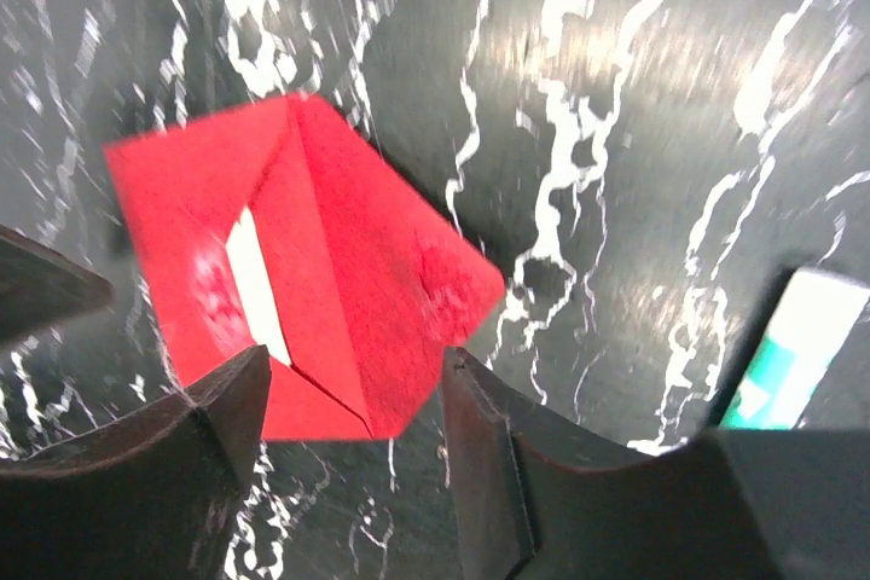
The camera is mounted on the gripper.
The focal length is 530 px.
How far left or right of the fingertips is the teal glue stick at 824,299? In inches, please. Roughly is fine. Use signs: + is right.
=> 6
